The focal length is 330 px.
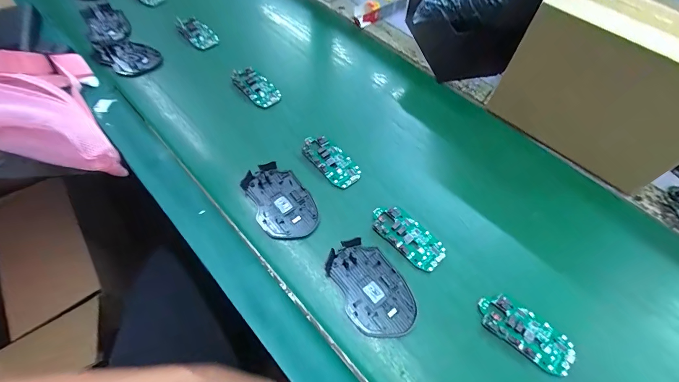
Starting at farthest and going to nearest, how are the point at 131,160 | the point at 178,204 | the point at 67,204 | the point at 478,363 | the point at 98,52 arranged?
the point at 67,204
the point at 98,52
the point at 131,160
the point at 178,204
the point at 478,363

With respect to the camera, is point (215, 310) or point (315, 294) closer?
point (315, 294)

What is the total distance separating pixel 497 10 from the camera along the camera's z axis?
469mm

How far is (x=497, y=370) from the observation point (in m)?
0.34

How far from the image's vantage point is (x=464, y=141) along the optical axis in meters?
0.51

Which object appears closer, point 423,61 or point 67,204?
point 423,61

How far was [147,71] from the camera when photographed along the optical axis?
0.57 meters

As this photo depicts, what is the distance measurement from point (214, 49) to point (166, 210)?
1.099ft

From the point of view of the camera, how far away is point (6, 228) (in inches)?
30.39

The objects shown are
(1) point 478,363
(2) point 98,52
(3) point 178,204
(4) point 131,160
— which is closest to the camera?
(1) point 478,363

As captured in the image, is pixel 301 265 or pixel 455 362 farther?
pixel 301 265

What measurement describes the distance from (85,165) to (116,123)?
0.255 feet

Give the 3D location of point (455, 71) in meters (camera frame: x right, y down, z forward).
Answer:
(0.189, -0.196, 0.547)

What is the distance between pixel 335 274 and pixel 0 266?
890mm

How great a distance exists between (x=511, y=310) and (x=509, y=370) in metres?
0.06

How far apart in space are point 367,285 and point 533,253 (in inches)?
11.47

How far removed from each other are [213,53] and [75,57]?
0.679 ft

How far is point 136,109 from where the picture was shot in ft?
1.73

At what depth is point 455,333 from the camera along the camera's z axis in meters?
0.36

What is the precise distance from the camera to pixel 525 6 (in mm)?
457

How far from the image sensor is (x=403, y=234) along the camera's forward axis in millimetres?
411

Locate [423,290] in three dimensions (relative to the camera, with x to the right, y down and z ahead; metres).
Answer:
(0.095, 0.113, 0.379)

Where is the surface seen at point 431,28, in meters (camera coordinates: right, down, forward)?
(0.141, -0.249, 0.513)
